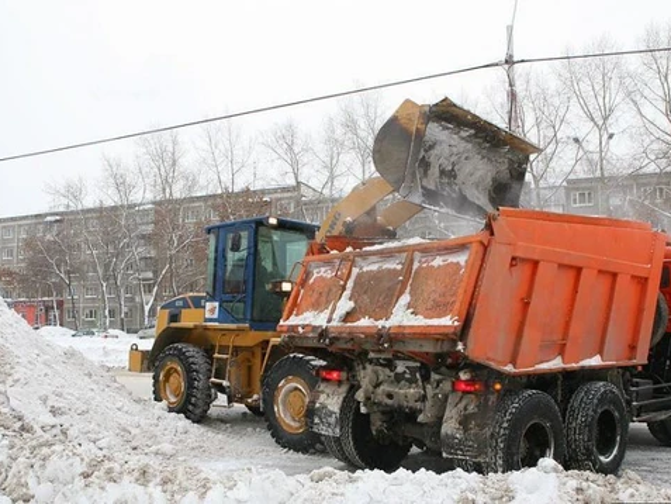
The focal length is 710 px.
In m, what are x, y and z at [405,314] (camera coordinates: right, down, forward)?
(0.63, 0.56, 6.42)

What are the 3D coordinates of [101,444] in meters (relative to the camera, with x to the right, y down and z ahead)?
(-2.48, 2.04, 7.47)

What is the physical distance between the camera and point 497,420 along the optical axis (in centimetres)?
604

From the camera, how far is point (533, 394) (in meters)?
6.31

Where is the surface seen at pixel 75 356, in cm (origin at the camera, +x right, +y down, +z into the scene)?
(-378, 152, 1021)

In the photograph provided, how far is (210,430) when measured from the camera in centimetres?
974

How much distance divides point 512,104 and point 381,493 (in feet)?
43.1

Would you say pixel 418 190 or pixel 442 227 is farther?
pixel 442 227

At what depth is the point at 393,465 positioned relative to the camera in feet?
25.3

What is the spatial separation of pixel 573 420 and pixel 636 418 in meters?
1.94

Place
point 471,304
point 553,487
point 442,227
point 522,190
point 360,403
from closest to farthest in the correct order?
point 553,487
point 471,304
point 360,403
point 522,190
point 442,227

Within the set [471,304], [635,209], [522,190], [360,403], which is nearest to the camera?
[471,304]

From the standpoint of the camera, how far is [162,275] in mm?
44501

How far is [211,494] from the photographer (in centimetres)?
500

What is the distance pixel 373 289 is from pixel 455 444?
5.38 ft

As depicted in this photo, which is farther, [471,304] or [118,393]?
[118,393]

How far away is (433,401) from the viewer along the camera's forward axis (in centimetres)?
651

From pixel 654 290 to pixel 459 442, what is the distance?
3.28 metres

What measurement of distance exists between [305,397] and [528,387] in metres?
2.56

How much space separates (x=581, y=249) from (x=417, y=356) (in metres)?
1.96

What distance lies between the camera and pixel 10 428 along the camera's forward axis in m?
7.14

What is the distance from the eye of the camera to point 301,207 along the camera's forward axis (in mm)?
37552

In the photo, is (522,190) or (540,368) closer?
(540,368)
